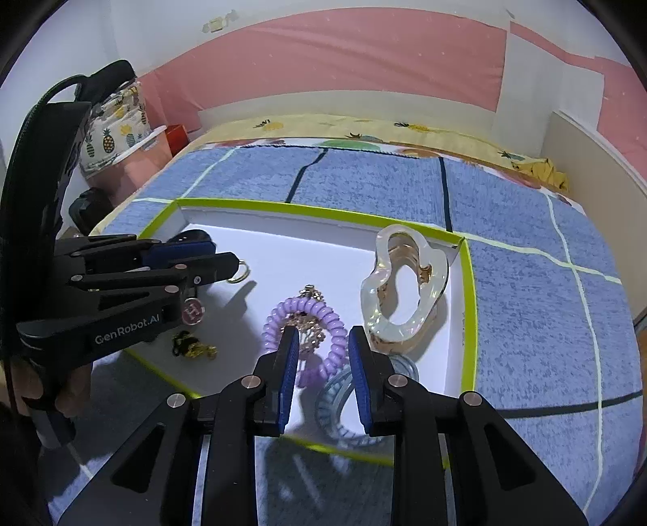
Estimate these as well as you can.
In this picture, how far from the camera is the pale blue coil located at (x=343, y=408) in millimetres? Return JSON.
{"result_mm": 123}
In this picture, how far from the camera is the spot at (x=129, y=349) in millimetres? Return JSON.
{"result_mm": 143}
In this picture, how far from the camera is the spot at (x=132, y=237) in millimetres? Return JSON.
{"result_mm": 141}
